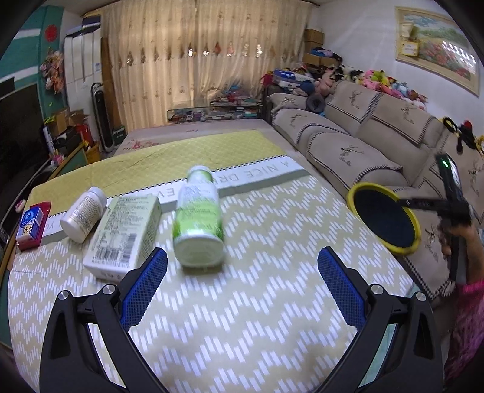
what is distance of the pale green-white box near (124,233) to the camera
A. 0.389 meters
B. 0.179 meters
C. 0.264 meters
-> B. 0.179 meters
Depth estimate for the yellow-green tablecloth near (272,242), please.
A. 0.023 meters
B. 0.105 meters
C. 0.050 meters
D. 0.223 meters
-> D. 0.223 meters
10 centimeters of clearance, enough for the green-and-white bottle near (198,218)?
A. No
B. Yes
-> B. Yes
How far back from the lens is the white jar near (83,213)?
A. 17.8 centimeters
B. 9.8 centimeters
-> A. 17.8 centimeters
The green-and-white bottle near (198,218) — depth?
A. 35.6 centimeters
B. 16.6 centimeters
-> B. 16.6 centimeters
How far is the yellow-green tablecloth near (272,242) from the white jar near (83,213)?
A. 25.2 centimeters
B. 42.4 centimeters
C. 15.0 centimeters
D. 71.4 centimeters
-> A. 25.2 centimeters
